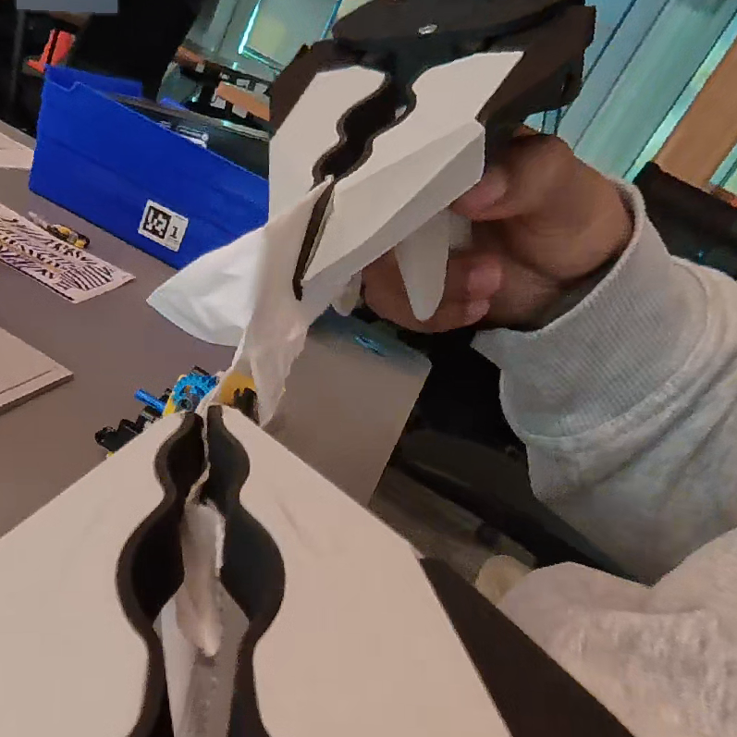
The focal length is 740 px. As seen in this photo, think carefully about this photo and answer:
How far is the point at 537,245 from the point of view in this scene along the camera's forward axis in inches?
11.82

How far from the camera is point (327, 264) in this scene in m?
0.18

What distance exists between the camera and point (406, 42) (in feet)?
0.84

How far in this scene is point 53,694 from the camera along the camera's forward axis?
0.07 metres

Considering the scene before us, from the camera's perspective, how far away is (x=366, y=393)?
624 millimetres

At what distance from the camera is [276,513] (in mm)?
101

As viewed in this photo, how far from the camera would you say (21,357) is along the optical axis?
1.231 ft

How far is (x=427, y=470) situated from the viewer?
51.2 cm

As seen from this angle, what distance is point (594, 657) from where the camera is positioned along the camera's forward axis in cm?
26.2
